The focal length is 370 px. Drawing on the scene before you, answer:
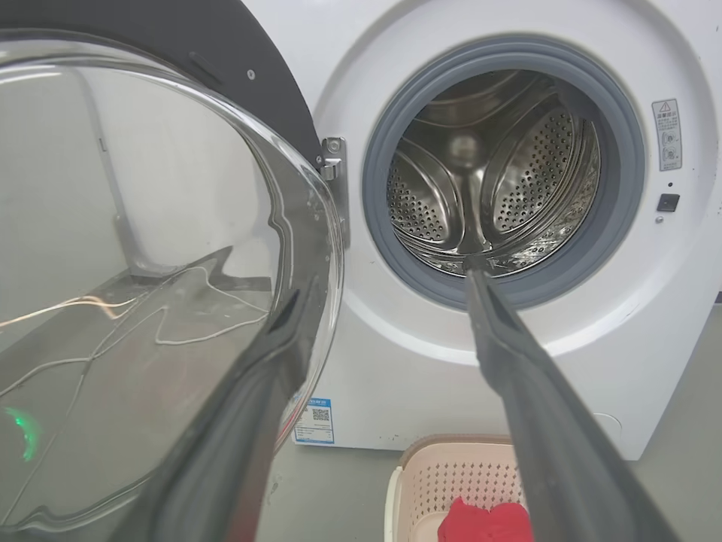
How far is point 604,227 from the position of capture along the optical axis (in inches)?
17.15

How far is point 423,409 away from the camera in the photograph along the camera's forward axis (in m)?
0.584

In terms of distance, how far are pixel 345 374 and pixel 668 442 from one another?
631 mm

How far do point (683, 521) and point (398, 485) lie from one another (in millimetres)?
463

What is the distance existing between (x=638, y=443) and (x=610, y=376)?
17.0 cm

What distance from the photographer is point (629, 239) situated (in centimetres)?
43.5

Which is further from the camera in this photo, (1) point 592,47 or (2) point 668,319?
(2) point 668,319

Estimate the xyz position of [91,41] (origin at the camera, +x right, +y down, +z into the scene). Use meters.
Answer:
(-0.149, -0.127, 0.209)

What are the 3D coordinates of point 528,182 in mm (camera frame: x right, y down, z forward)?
(362, -192, 764)

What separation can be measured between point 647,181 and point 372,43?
357 millimetres

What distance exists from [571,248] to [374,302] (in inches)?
11.19

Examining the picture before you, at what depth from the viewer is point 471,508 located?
1.761ft

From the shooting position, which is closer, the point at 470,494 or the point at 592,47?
the point at 592,47

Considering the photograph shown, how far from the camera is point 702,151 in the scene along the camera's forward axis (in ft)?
1.217

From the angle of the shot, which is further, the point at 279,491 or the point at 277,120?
the point at 279,491

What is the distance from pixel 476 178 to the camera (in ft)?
2.591

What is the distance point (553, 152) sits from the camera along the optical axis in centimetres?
72.5

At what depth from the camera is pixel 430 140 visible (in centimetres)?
76.8

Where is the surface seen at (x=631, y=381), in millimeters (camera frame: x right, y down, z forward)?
(400, 165, 508)

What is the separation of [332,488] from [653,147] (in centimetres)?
67.5

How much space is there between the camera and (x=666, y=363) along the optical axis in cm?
48.4

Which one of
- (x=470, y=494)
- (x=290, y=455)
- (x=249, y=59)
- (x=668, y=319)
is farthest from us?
(x=290, y=455)

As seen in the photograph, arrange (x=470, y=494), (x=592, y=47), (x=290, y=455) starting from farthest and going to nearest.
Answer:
1. (x=290, y=455)
2. (x=470, y=494)
3. (x=592, y=47)
